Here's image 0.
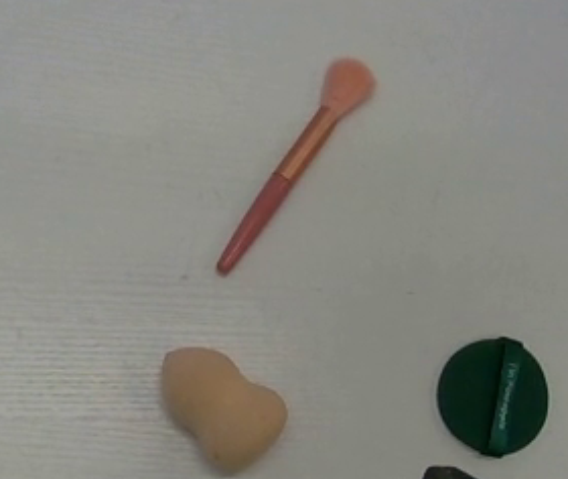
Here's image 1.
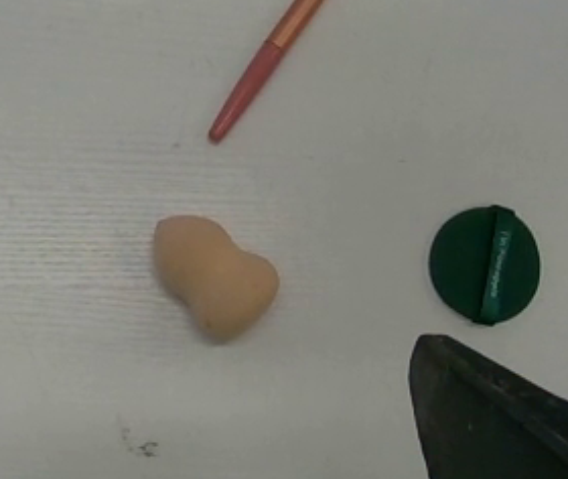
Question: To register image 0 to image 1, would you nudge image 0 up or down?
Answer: up

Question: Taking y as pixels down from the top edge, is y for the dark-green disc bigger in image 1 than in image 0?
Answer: no

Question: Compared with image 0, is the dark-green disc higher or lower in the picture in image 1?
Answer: higher

